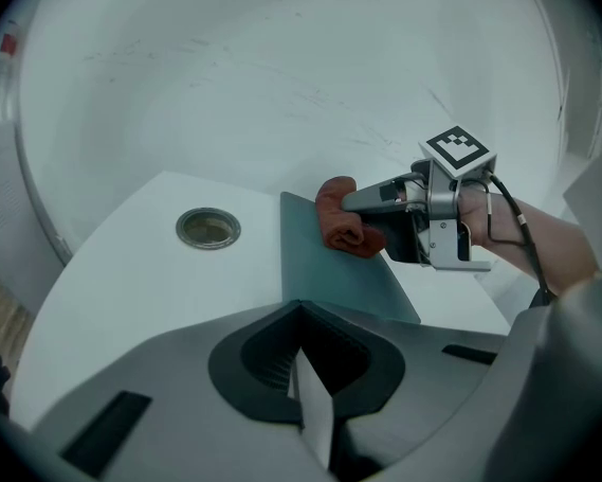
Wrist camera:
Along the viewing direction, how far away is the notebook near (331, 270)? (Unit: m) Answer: Estimated at 0.162 metres.
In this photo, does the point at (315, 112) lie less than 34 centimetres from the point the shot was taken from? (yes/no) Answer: Yes.
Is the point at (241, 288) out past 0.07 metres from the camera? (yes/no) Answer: Yes.
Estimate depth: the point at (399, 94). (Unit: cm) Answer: About 19.4 centimetres.
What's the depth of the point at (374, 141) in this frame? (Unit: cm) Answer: Approximately 24.9 centimetres.
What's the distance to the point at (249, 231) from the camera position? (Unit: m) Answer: 0.183 metres, roughly.
